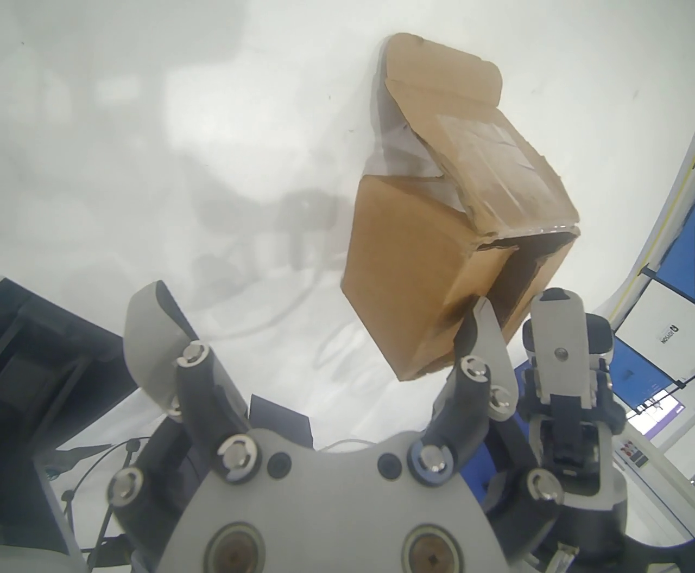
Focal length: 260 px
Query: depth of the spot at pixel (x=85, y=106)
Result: Approx. 3.3 inches.
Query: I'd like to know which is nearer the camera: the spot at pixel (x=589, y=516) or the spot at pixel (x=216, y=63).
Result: The spot at pixel (x=216, y=63).
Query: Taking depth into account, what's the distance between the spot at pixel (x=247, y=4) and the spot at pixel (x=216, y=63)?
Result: Approx. 0.9 inches.
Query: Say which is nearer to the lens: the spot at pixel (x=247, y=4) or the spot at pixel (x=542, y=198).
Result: The spot at pixel (x=247, y=4).
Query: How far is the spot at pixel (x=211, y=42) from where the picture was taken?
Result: Approx. 3.4 inches.
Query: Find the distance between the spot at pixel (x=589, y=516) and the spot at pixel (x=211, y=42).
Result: Approx. 10.9 inches.
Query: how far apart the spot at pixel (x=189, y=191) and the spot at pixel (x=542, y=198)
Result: Approx. 6.1 inches.
